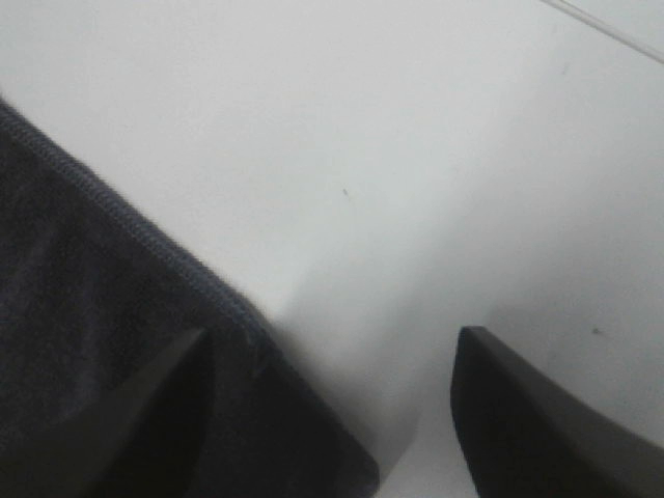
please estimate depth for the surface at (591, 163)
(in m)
0.173

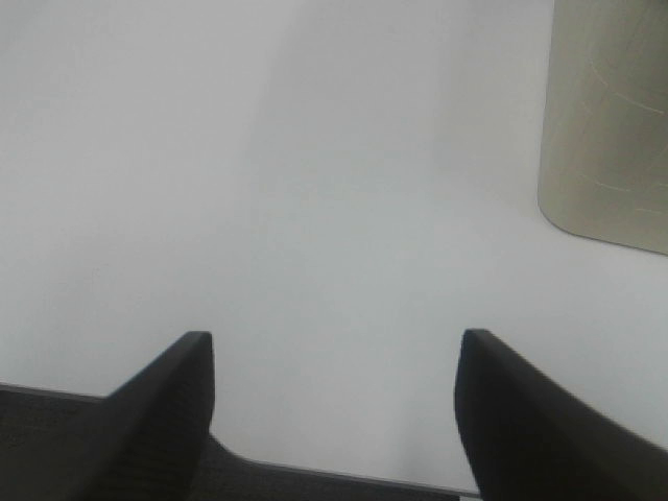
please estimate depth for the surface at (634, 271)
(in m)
0.373

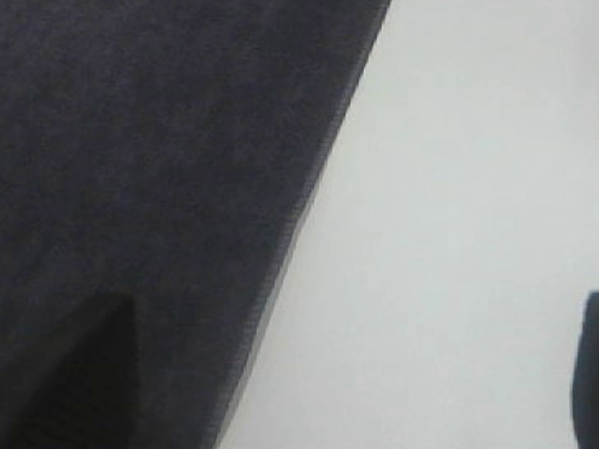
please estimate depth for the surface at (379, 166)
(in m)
0.388

